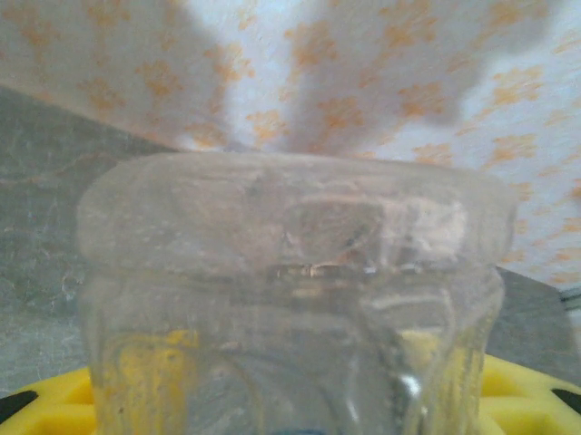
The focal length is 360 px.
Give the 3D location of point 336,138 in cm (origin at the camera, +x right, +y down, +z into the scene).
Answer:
(6.6, -10.6, 47.1)

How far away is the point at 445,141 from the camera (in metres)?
0.451

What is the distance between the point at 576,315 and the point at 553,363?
169mm

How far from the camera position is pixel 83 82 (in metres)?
0.449

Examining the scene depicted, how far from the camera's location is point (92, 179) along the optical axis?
1.445 ft

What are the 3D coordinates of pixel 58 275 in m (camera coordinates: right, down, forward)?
(-0.242, 0.060, 0.377)

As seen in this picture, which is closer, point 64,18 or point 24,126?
point 64,18

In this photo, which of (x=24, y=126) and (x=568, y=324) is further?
(x=568, y=324)

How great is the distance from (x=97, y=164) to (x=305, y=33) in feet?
0.986

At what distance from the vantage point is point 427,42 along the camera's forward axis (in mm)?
352

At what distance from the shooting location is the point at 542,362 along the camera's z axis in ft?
1.973

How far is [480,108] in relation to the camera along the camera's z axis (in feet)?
1.328

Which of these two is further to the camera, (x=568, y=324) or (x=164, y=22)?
(x=568, y=324)

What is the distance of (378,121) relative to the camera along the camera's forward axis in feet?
1.442

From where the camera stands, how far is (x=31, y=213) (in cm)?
39.4

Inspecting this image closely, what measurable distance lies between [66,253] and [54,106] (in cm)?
21.2

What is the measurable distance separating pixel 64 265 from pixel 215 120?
0.249 m
